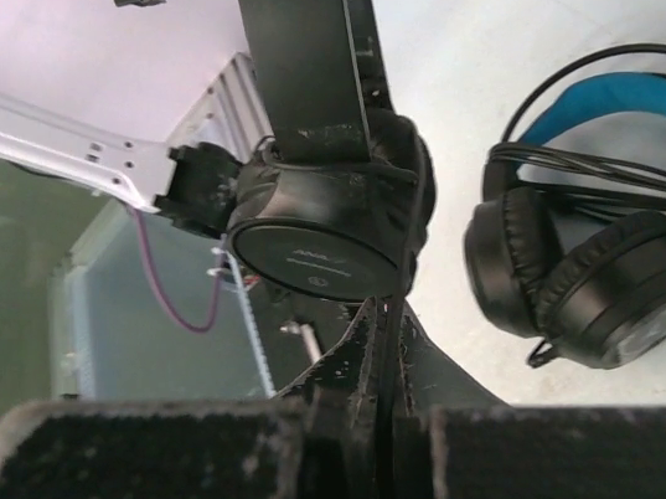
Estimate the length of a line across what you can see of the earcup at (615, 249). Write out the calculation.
Real size ≈ 9.2 cm
Endpoints: (537, 316), (659, 213)
Size in pixels = √((659 - 537)² + (316 - 213)²) = 160 px
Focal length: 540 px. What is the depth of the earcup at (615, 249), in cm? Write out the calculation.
Depth = focal length · real size / size in pixels = 540 · 9.2 / 160 = 31.1 cm
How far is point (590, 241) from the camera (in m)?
0.302
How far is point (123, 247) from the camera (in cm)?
85.8
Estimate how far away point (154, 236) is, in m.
0.805
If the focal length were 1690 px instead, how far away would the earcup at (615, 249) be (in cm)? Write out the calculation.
Depth = focal length · real size / size in pixels = 1690 · 9.2 / 160 = 97.2 cm
